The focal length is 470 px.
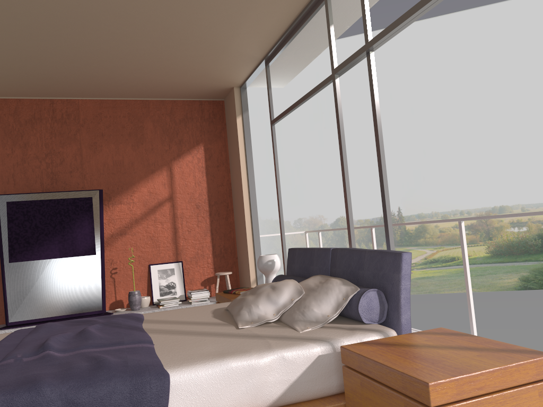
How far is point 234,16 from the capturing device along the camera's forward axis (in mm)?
4416

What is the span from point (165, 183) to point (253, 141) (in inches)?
723

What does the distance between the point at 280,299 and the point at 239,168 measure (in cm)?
384

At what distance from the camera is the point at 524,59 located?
805 inches

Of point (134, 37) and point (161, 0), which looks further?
point (134, 37)

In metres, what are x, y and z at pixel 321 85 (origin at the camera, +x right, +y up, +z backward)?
(0.45, 1.07, -4.27)

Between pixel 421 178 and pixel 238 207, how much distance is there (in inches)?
665

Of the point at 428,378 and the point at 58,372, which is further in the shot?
the point at 58,372

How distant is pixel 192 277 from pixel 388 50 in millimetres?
19103

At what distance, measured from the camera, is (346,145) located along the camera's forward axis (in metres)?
23.1

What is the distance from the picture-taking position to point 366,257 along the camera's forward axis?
2829 millimetres

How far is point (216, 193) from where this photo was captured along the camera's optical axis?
6.89 meters

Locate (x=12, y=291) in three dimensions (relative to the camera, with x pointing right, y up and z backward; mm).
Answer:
(-3033, -1034, -5506)

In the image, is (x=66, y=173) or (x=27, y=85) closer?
(x=27, y=85)

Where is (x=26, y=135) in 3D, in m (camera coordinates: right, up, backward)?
(-3.19, 0.88, -6.13)

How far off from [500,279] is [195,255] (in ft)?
58.8

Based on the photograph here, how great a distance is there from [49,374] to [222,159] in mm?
5206

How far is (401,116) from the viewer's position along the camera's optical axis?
22.2 m

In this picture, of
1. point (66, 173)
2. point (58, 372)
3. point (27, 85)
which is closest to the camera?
point (58, 372)

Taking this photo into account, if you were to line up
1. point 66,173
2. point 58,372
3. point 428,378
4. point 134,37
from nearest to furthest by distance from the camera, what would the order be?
point 428,378, point 58,372, point 134,37, point 66,173

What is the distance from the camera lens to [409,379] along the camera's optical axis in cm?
164

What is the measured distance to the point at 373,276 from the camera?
2.72m

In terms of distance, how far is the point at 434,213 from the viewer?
21.5 metres
